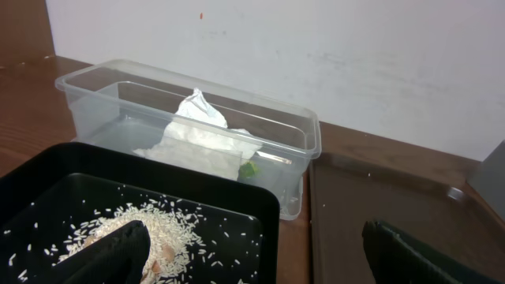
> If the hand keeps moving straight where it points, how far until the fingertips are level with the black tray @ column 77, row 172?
Close to 19.8 cm.
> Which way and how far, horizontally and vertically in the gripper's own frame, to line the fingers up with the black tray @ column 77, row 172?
You'd move 22.1 cm left and 10.1 cm down.
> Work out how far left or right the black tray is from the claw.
It comes to 22.1 cm left.
